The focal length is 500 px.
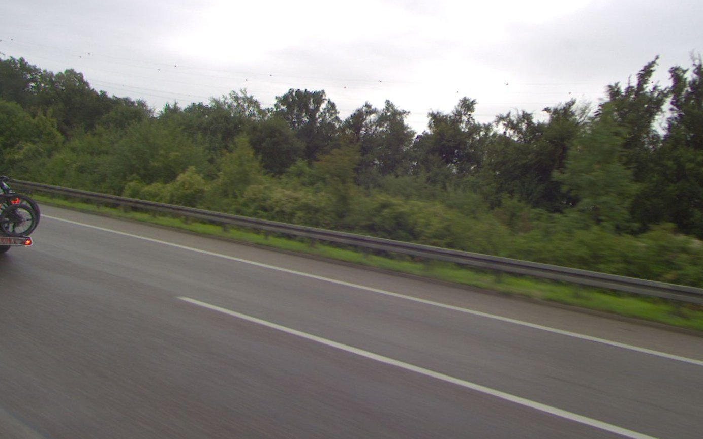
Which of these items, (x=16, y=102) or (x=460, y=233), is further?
(x=16, y=102)

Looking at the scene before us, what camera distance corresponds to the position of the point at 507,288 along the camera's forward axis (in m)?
11.7

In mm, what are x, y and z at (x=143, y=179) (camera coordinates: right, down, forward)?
(-11382, -2135, 28193)

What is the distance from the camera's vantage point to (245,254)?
1352cm

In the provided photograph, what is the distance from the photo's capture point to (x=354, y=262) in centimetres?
1392

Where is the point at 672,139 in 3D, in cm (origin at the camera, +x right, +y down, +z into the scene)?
(2896, -691, 4378)

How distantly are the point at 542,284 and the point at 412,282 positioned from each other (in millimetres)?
3506

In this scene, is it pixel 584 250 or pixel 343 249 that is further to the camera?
pixel 343 249

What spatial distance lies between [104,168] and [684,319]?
27.7 m

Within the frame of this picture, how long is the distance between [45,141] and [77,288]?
3433cm

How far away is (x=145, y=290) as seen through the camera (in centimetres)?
733

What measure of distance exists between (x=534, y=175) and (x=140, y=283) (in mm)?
51142

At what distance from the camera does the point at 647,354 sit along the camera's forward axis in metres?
7.02

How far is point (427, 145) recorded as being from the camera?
225 feet

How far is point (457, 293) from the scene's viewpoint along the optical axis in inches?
425

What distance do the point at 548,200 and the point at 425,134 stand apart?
2596cm

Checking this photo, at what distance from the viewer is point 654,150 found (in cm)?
4381

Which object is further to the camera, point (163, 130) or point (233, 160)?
point (163, 130)

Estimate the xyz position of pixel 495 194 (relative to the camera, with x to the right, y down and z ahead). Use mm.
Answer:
(16741, -2790, 57301)

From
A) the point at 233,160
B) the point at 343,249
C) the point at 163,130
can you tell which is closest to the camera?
the point at 343,249

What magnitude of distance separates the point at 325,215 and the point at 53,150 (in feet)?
84.4

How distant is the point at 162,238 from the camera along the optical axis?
48.9 feet

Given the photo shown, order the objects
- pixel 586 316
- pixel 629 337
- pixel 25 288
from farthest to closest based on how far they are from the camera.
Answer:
1. pixel 586 316
2. pixel 629 337
3. pixel 25 288
